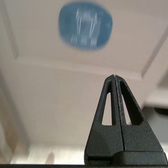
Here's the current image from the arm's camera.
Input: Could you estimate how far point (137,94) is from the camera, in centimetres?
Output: 41.0
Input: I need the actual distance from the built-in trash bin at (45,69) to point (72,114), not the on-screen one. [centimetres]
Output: 19.9
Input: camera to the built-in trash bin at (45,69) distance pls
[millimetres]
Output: 359
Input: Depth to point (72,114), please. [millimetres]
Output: 500
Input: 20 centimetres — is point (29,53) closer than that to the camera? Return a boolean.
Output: false
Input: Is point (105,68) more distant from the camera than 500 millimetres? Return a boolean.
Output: false
